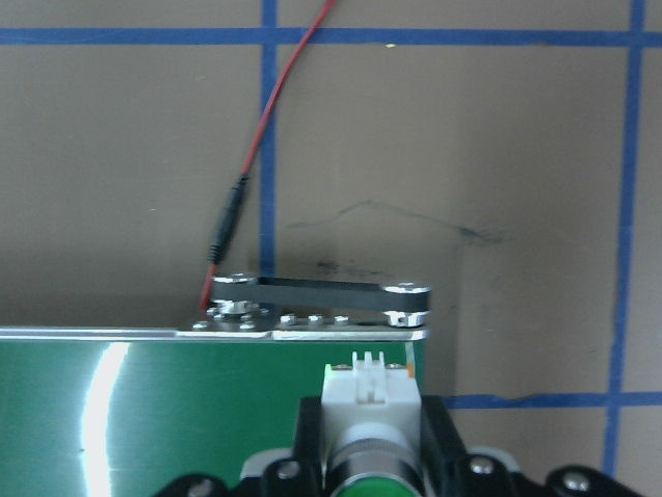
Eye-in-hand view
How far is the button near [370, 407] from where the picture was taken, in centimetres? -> Somewhere near 14.7 cm.
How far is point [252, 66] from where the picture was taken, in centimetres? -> Somewhere near 30.1 cm.
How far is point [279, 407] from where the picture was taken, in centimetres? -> Somewhere near 25.1 cm.
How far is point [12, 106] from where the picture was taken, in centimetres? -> Somewhere near 30.1 cm.
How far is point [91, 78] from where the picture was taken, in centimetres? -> Somewhere near 30.0 cm.
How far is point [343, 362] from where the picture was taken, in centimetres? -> Somewhere near 24.8 cm.
